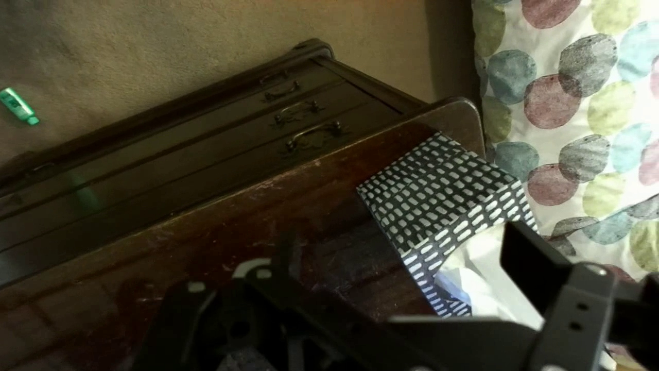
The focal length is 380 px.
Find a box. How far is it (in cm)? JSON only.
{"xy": [437, 190], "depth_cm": 33.4}
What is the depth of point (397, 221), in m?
0.332
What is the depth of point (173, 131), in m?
0.804
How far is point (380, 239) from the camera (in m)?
0.462
